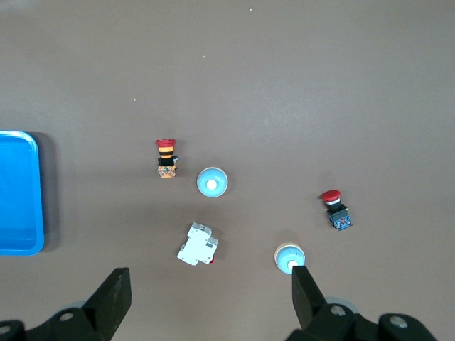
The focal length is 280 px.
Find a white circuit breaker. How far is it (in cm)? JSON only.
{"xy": [200, 248], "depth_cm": 56.7}
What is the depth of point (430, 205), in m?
0.581
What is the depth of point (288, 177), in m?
0.581
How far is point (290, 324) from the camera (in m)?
0.624
